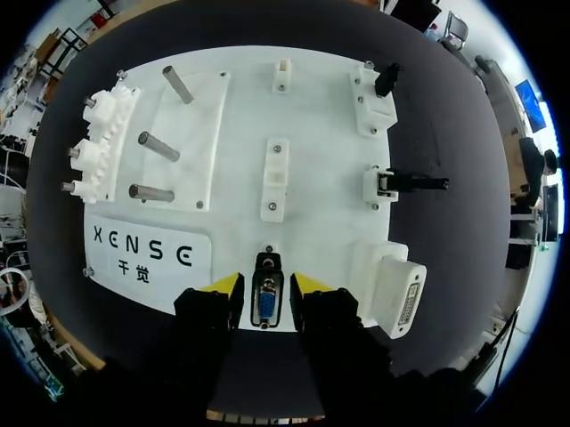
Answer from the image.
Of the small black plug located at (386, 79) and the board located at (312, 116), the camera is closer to the small black plug.
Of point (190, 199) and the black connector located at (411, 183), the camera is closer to the black connector located at (411, 183).
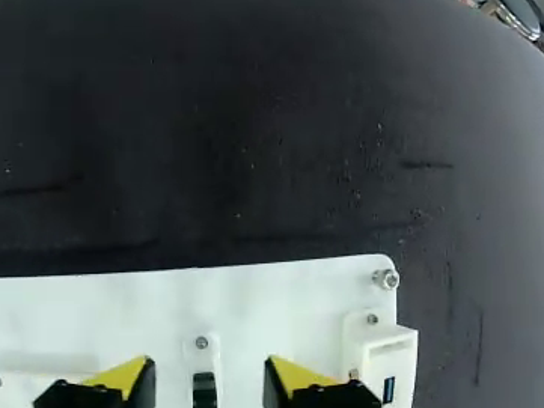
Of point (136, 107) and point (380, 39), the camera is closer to point (136, 107).
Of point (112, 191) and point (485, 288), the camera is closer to point (112, 191).
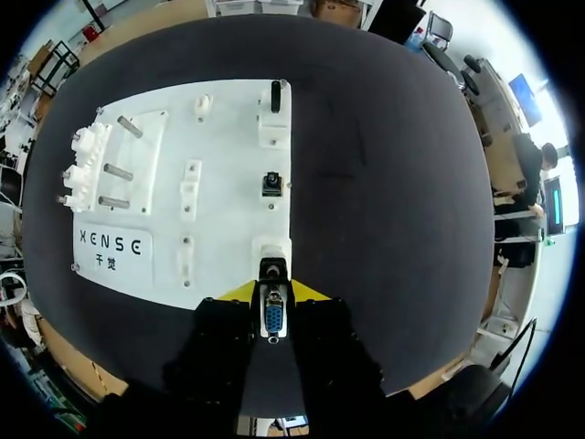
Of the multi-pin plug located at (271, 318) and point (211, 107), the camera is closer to the multi-pin plug located at (271, 318).
